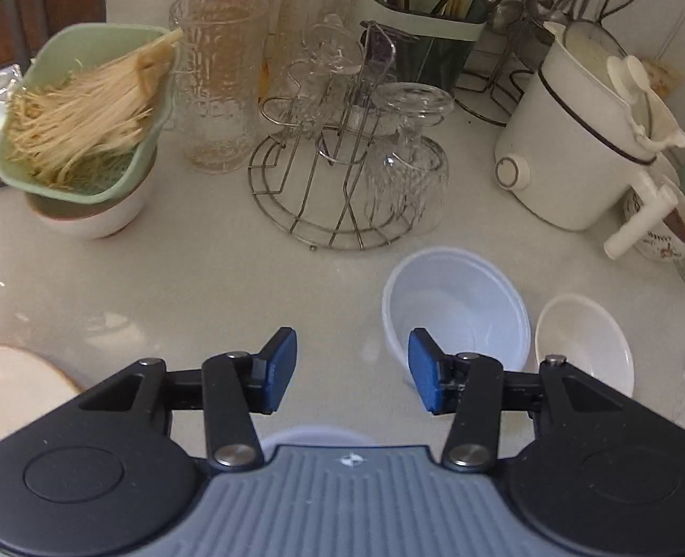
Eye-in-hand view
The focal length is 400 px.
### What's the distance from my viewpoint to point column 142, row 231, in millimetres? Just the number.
306

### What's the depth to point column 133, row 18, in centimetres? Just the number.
32.9

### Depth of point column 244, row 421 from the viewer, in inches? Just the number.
2.9

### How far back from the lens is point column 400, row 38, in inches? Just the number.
14.6

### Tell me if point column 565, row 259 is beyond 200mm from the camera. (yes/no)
Yes

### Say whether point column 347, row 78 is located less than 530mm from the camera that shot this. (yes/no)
Yes

